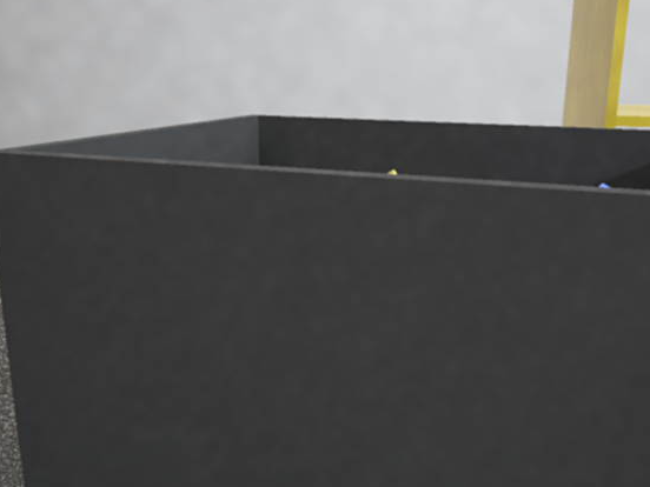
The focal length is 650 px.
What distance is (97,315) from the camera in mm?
332

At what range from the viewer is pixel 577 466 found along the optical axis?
0.264m

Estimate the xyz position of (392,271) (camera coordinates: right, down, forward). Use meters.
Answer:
(0.028, 0.011, 0.272)

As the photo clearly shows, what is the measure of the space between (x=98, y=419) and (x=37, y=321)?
0.060m

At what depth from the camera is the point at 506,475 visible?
0.907ft

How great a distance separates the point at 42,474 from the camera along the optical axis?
0.374m

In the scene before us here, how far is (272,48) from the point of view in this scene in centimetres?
263.7

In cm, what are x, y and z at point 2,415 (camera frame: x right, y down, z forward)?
(-24.7, 13.2, 51.5)

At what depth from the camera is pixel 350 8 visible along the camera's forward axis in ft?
8.622

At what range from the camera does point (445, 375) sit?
0.275 meters

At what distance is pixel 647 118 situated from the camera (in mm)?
587

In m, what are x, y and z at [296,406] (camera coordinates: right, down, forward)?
(-0.013, 0.075, 0.305)

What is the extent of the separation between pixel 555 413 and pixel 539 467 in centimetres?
2.6

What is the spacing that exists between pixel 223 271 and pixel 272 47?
2.475 m

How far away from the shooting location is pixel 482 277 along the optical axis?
25.9cm
